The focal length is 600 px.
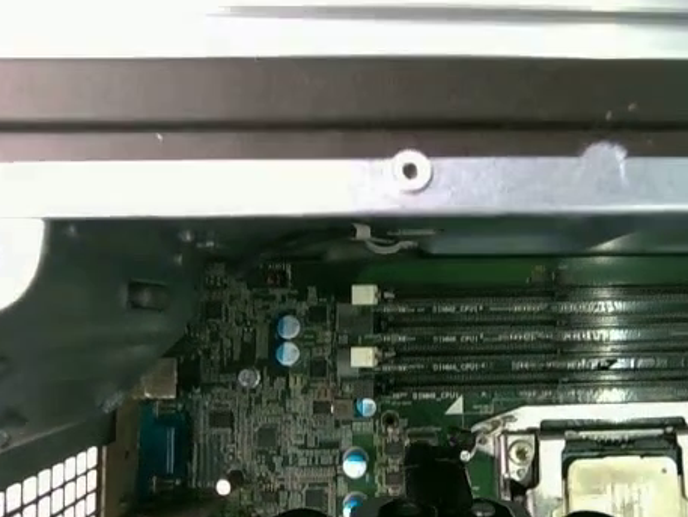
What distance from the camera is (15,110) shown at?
71 mm

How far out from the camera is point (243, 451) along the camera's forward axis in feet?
0.708

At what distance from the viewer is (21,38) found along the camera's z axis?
9.71 inches

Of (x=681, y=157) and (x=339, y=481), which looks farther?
(x=339, y=481)

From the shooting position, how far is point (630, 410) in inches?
8.17

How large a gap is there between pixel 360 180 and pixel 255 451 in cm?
16.9

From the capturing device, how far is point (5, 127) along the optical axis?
71 mm

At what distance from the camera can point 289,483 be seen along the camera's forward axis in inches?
8.42

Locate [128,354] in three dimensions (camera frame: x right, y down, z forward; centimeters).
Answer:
(-4.9, 2.2, 14.3)

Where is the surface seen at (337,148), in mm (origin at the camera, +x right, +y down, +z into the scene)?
(-1, -13, 69)

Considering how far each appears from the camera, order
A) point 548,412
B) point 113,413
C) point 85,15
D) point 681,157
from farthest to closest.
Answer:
point 85,15, point 548,412, point 113,413, point 681,157

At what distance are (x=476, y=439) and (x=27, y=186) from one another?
17.9cm

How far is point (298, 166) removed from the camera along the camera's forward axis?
6.9 centimetres

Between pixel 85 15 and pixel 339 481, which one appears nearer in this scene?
pixel 339 481

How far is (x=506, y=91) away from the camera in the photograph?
68 millimetres

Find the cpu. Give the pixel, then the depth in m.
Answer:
[625,489], 0.199 m

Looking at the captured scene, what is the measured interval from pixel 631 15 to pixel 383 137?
225 mm

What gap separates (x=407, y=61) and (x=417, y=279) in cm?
15.3
